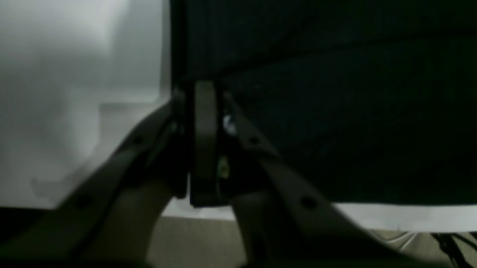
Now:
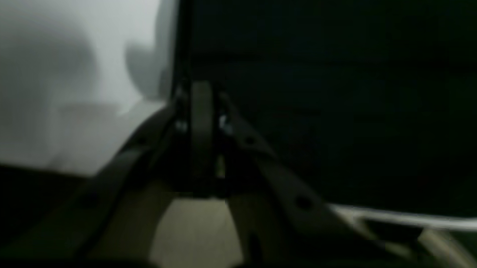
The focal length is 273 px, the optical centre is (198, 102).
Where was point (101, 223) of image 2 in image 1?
on the gripper
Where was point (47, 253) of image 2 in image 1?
on the gripper
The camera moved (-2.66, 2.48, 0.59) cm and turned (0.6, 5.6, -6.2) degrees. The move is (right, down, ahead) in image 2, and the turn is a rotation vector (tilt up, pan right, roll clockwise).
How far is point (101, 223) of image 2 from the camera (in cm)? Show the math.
In image 1: it moves with the camera, so can't triangulate
Depth by eye ≈ 5.7 cm
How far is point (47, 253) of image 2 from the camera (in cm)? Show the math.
In image 1: it moves with the camera, so can't triangulate
Depth by eye ≈ 5.0 cm
